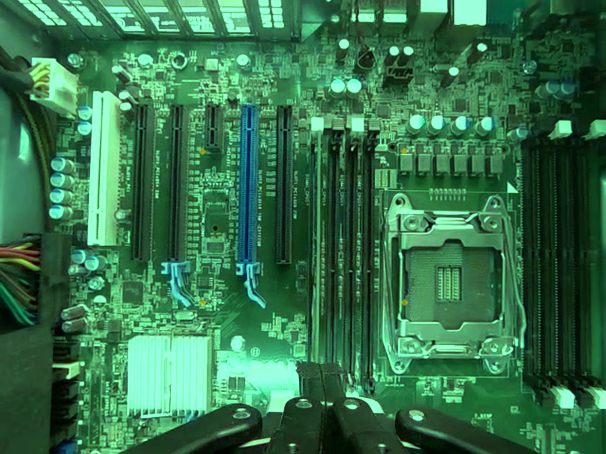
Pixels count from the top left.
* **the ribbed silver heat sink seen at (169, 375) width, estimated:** 45 mm
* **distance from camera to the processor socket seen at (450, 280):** 215 mm
